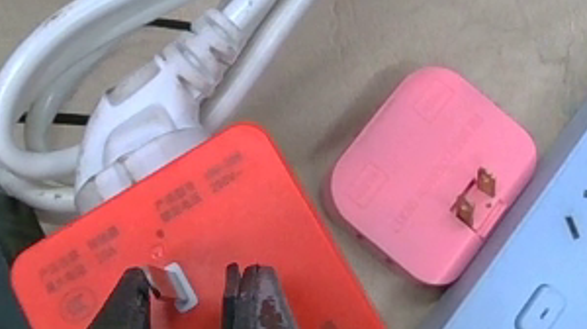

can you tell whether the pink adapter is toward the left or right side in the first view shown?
right
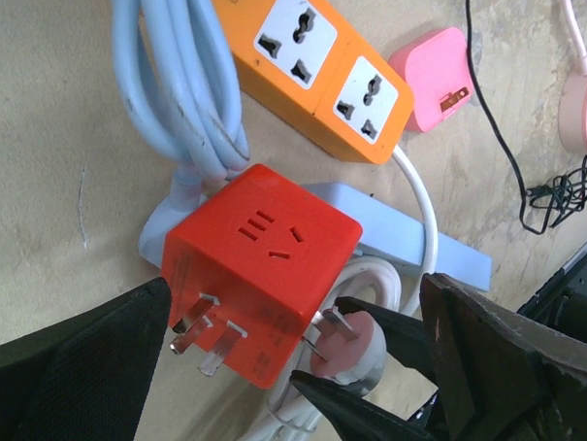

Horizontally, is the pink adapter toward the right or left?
right
